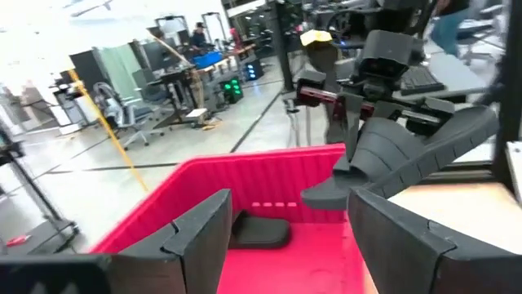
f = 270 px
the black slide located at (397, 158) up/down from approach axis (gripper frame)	Down: 0.048 m.
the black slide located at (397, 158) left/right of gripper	Right.
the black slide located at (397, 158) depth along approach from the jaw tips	0.162 m.
